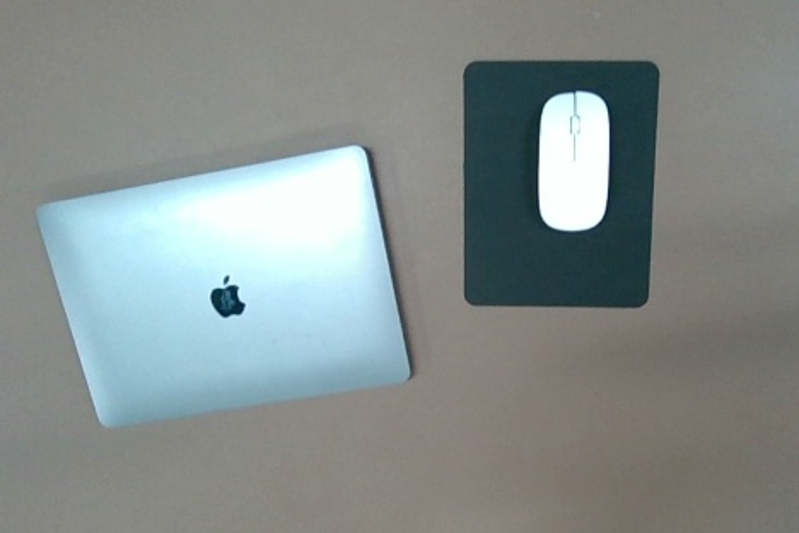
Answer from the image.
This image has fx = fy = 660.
1. In pixel coordinates with the origin at the top-left and y increasing downward, which has the smaller y value: the mouse located at x=572, y=147 or the silver laptop located at x=236, y=287?
the mouse
2. If a hook dragged the mouse located at x=572, y=147 horizontally until it lined up with the picture's centre, would it move right or left?
left
3. Starting from the centre of the picture, which direction leads away from the mouse located at x=572, y=147, left or right?
left
4. If your eyes travel up the frame, which of the mouse located at x=572, y=147 or the silver laptop located at x=236, y=287 is the final one they meet?
the mouse
5. From which side should air be blown at the silver laptop located at x=236, y=287 to move it away from the photo's middle, left or right?
right
6. In a smallest-to-largest lineup, would putting the silver laptop located at x=236, y=287 after the mouse located at x=572, y=147 be a mistake?
no
